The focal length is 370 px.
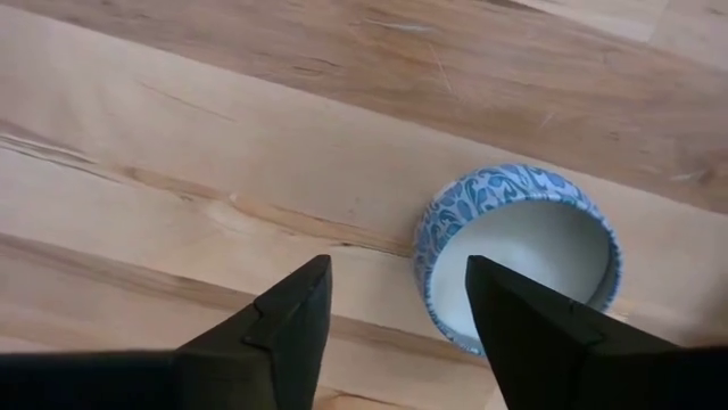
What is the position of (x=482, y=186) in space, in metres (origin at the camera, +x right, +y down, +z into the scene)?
(0.033, -0.006, 0.109)

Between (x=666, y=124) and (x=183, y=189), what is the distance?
174 millimetres

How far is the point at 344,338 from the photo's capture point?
0.167 m

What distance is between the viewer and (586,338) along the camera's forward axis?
60 mm

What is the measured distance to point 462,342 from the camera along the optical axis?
0.120 metres

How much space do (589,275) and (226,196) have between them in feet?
0.423

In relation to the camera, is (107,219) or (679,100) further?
(107,219)

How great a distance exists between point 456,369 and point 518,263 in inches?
3.17

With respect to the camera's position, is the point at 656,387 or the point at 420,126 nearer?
the point at 656,387

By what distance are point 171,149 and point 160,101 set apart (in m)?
0.017

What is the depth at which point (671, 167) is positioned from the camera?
0.130 m

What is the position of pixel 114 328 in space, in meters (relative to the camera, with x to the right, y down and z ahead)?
(-0.120, 0.057, 0.170)

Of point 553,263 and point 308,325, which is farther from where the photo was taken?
point 553,263

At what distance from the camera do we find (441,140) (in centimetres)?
13.0

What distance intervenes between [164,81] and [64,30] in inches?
1.35

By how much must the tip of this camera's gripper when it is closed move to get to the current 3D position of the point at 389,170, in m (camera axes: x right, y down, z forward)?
(-0.004, -0.031, 0.026)

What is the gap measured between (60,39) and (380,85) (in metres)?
0.108

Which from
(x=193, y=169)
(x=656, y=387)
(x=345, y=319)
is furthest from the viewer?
(x=345, y=319)

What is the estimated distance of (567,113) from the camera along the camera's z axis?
4.90 inches

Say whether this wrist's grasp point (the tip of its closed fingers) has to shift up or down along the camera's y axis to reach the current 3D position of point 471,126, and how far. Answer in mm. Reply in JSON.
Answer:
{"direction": "up", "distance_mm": 46}

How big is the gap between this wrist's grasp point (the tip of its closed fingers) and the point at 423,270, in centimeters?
0.7

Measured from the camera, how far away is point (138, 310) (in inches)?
6.51

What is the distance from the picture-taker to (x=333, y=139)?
0.131m

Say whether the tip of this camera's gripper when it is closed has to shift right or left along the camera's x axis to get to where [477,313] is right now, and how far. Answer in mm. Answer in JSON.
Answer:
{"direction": "right", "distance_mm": 17}

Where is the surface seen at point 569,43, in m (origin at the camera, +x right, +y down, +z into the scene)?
(0.062, -0.051, 0.116)

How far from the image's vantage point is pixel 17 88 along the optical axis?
0.422ft

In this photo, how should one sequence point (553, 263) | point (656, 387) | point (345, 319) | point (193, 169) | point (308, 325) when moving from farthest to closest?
point (345, 319)
point (193, 169)
point (553, 263)
point (308, 325)
point (656, 387)
